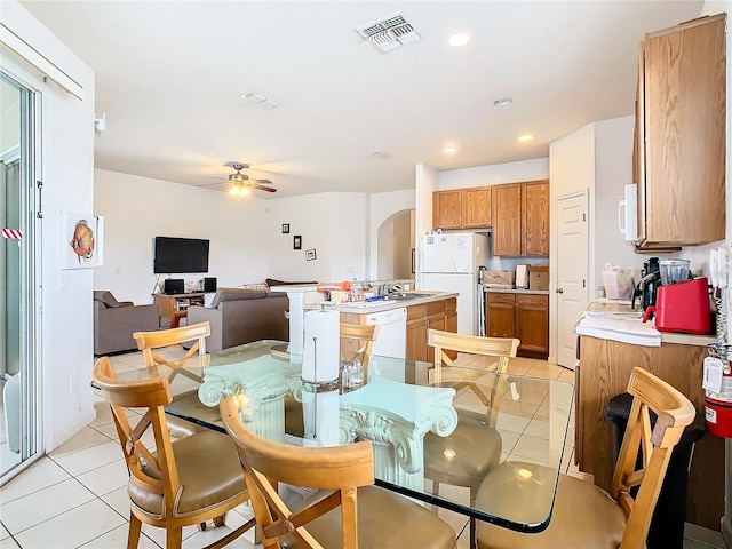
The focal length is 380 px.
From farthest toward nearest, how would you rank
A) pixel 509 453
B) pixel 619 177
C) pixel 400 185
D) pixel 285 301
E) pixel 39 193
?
1. pixel 400 185
2. pixel 285 301
3. pixel 619 177
4. pixel 39 193
5. pixel 509 453

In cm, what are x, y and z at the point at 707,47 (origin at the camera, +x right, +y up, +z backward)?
(152, 101, -171)

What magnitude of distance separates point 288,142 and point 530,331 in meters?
4.08

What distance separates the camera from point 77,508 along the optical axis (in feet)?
6.30

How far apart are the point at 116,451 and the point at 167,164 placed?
472 cm

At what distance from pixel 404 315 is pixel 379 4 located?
2506mm

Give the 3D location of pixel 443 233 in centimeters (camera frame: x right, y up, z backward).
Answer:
(120, 63, -596)

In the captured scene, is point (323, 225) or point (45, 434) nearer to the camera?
point (45, 434)

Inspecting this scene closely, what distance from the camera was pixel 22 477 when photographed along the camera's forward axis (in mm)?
2211

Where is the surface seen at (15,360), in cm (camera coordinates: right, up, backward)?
(-232, -57, -253)

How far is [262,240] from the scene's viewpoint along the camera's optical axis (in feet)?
29.6

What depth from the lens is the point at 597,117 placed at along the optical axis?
4016 millimetres

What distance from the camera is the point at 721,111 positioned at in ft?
5.54

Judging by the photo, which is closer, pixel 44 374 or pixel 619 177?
pixel 44 374

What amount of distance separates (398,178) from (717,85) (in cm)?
554

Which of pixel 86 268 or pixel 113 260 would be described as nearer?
pixel 86 268

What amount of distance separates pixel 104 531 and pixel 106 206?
602cm

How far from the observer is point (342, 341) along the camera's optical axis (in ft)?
11.0

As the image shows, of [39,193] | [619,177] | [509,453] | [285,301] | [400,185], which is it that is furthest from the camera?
[400,185]

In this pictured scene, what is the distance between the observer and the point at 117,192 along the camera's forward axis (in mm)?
6480

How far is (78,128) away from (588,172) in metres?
4.80

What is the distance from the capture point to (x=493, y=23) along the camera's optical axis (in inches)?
97.3

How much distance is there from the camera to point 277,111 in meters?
3.91
